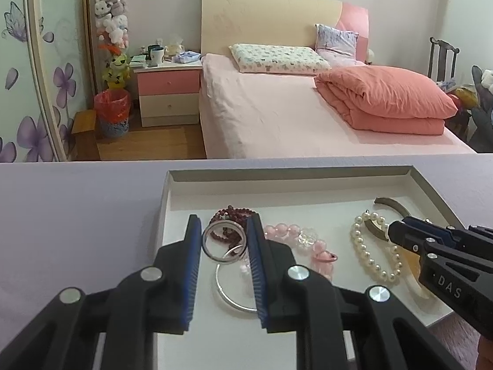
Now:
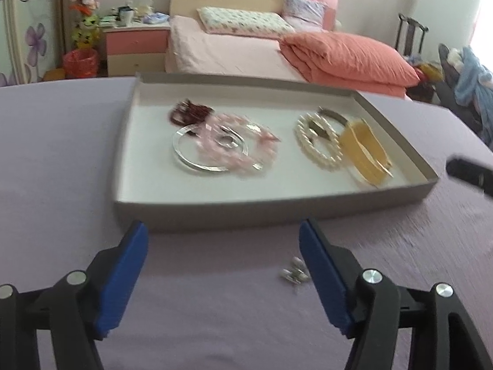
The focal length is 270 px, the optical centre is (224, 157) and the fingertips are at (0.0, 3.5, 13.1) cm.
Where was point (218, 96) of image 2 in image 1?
[261, 191]
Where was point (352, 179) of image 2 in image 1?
[410, 294]
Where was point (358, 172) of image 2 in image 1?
[416, 282]
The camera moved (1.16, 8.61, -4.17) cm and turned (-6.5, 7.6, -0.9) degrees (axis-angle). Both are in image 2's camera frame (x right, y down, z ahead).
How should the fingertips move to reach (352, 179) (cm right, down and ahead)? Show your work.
Same point in image 1: (410, 294)
Lens distortion: too large to triangulate
Estimated depth ≈ 26.7 cm
Right of the camera ≈ 13.8 cm
Down from the camera ≈ 2.4 cm
From the fingertips = (right, down, depth) - fingertips = (13.8, 2.4, 26.7) - (0.0, 3.5, 13.1) = (13.8, -1.1, 13.6) cm
Is that point where the fingertips would close? no
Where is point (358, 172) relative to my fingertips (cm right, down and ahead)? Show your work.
Same point in image 1: (416, 282)
Lens distortion: too large to triangulate
Estimated depth ≈ 27.8 cm
Right of the camera ≈ 15.1 cm
Down from the camera ≈ 1.7 cm
From the fingertips = (right, down, depth) - fingertips = (15.1, 1.7, 27.8) - (0.0, 3.5, 13.1) = (15.1, -1.8, 14.7) cm
Is that point where the fingertips would close? no
